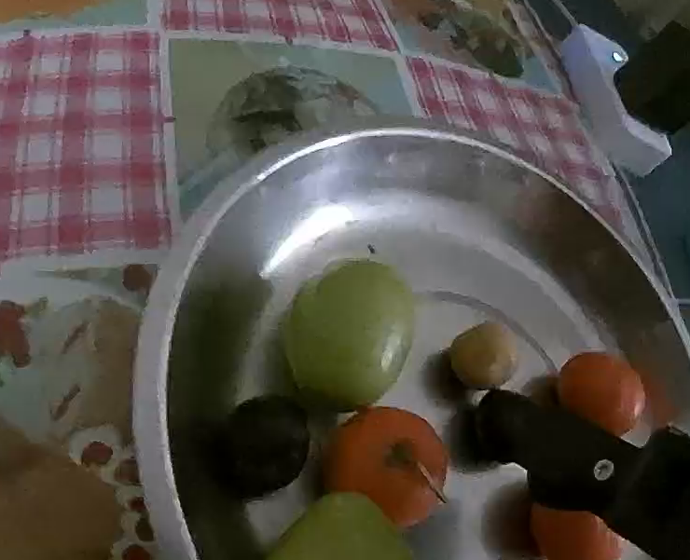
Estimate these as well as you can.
How far apart are point (528,18) and point (155,368) in real space, point to point? No need to be exact.
Answer: 390 mm
How far apart are point (543,363) and point (689,32) in real space, point to point? No need to be exact.
Answer: 242 mm
How far apart are point (422,189) and point (243,558) in real space, point to point? No need to be exact.
Answer: 155 mm
quick check: point (155,368) or point (528,18) closer to cam?
Answer: point (155,368)
Depth to point (689,32), please. No need to be exact.
Answer: 286 mm
Depth comparison between point (243,558) and point (6,64): which is farther?
Answer: point (6,64)
How far away from the viewer does point (543,363) sit? No need to be exact.
Answer: 230 mm
What's the distance to point (422,189) from the camera position? No need to be exact.
Answer: 230 mm
